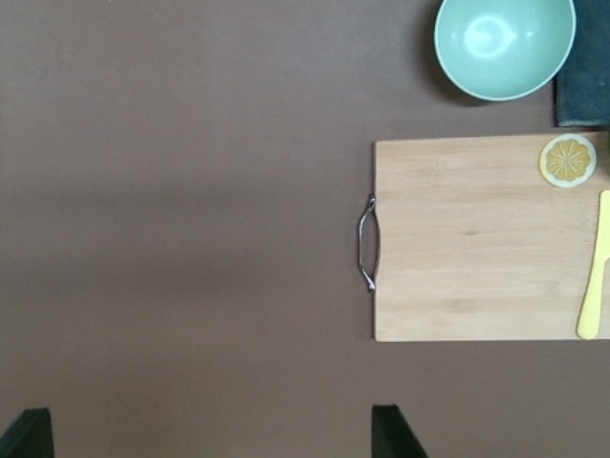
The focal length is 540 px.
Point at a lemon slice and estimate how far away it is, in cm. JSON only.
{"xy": [568, 160], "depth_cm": 58.2}
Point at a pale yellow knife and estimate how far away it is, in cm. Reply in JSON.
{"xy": [607, 221], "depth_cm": 59.3}
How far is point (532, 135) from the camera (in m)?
0.585
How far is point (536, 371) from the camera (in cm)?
64.3
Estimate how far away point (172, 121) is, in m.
0.620
